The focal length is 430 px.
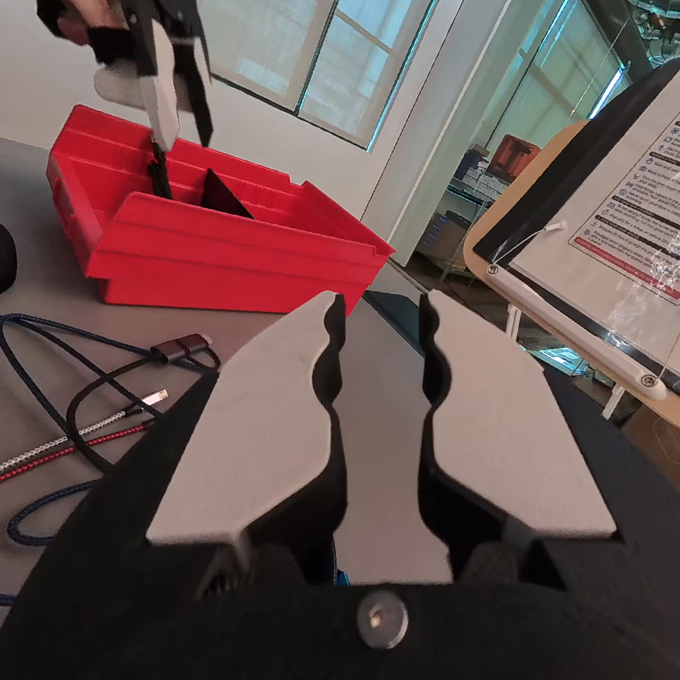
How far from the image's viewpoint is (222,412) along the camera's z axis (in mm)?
88

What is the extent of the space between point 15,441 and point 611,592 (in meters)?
0.278

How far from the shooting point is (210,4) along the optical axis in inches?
96.14

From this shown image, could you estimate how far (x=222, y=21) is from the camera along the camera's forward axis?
2518 millimetres

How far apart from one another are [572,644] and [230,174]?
58.3 centimetres

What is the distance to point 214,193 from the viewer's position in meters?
0.516

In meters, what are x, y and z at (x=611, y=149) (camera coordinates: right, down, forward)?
(0.303, -0.212, 0.436)

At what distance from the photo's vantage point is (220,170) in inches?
21.37

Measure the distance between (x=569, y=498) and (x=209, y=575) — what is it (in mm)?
54

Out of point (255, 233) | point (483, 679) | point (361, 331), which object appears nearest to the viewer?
point (483, 679)

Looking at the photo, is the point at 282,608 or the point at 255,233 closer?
the point at 282,608

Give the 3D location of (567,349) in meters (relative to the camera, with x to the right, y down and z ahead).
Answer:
(1.879, 0.076, 3.345)

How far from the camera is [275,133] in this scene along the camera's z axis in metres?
3.003

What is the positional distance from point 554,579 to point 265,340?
77 mm

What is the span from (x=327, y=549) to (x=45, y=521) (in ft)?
0.451

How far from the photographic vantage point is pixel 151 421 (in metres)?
0.284

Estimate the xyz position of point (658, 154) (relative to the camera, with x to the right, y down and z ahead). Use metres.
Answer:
(0.334, -0.194, 0.404)

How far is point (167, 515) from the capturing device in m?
0.071

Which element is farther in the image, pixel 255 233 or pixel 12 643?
pixel 255 233

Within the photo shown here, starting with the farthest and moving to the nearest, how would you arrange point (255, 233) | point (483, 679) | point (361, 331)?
1. point (361, 331)
2. point (255, 233)
3. point (483, 679)

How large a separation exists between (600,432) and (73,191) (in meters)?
0.449

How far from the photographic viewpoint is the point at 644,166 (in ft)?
1.346

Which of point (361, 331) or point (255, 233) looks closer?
point (255, 233)
